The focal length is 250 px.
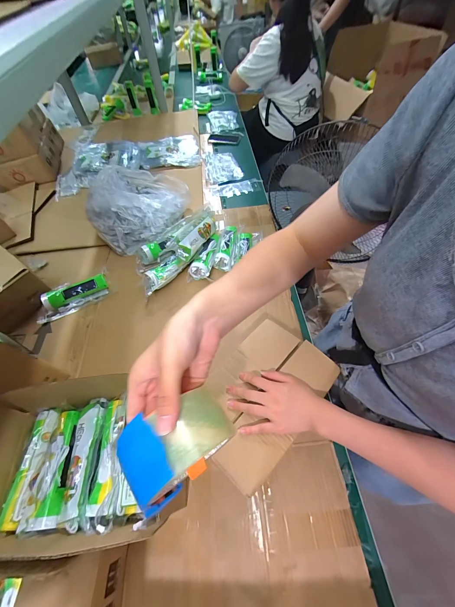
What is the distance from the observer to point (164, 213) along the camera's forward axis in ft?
2.75

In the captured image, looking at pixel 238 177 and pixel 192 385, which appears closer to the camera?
pixel 192 385

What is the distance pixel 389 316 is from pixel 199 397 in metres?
0.22

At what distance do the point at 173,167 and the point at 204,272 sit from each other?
2.452ft

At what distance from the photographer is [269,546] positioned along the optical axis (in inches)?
16.83

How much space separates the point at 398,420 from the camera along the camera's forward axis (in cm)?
37.4

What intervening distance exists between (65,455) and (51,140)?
1.56 m

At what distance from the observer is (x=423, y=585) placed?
37.04 inches

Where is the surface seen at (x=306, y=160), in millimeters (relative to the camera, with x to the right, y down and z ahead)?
(220, -399, 709)

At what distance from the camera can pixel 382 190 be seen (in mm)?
254

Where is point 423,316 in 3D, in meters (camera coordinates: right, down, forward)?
(0.183, 0.012, 0.237)

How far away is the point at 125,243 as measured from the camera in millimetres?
846

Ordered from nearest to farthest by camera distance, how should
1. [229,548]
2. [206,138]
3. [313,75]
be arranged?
[229,548]
[206,138]
[313,75]

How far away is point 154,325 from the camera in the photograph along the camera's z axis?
699mm

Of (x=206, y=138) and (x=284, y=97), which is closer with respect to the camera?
(x=206, y=138)

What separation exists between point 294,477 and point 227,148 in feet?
4.53

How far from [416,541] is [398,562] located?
0.11 meters

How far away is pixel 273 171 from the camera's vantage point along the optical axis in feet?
2.68

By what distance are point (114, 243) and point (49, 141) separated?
0.96 meters

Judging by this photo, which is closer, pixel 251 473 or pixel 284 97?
pixel 251 473

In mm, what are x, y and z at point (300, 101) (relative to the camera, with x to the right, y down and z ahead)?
(442, -1227, 1544)

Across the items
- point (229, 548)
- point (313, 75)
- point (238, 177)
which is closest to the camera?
point (229, 548)

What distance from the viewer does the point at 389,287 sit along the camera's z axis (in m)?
0.26
